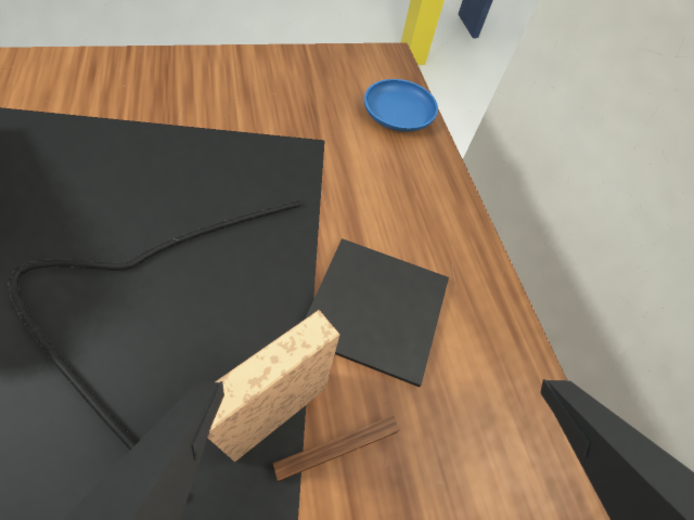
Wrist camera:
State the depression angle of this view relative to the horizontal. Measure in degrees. about 58 deg
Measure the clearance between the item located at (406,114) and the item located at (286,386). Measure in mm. about 224mm
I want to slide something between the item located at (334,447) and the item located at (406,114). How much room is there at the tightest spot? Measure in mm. about 240mm
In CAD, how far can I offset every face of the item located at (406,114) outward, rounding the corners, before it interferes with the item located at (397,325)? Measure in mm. about 126mm
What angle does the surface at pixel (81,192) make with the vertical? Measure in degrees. about 90 deg
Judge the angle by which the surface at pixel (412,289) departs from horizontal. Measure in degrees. about 0 deg
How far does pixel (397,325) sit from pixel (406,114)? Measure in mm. about 214mm
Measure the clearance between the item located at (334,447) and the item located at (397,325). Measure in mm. about 23mm
